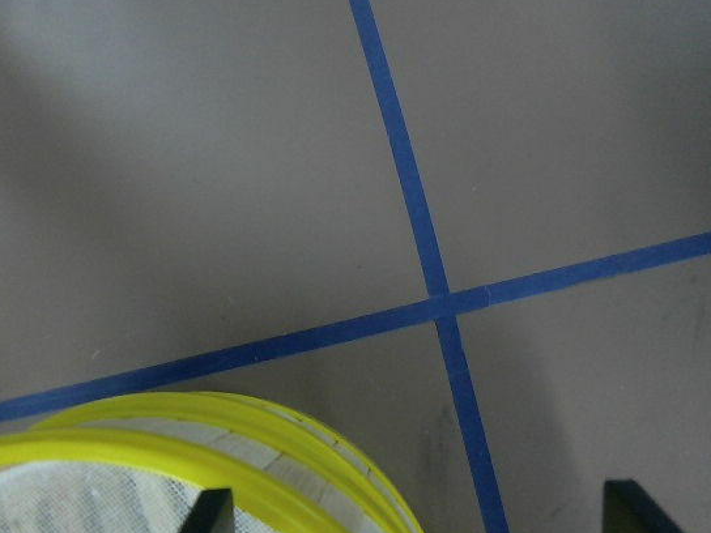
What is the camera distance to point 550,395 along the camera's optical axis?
0.271m

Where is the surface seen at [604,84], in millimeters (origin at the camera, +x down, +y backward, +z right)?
(-91, -297, 124)

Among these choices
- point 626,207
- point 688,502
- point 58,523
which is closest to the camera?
point 58,523

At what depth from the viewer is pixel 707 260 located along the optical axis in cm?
27.7

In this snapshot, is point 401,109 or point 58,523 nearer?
point 58,523

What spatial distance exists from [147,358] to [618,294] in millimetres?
224

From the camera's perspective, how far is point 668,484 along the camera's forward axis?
0.853ft

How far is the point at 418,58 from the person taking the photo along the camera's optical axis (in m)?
0.308

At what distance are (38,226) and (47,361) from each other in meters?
0.068

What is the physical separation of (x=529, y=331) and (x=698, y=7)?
188 millimetres

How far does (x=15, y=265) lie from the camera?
304 millimetres

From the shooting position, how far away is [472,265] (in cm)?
28.5

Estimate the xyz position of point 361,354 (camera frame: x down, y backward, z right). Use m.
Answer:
(0.041, -0.282, 0.003)

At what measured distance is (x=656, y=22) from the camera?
301mm

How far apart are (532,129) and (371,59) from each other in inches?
3.50

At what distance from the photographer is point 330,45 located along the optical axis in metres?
0.313

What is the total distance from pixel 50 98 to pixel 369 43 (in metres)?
0.169

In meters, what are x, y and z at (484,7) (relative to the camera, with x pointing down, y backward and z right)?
(-0.134, -0.310, 0.066)

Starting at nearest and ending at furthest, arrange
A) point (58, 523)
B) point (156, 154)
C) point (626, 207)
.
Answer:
point (58, 523) < point (626, 207) < point (156, 154)

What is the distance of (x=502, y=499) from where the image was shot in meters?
0.264

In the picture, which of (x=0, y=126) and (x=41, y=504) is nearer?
(x=41, y=504)

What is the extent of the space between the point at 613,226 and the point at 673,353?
2.52 inches

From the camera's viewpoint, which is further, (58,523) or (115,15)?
(115,15)
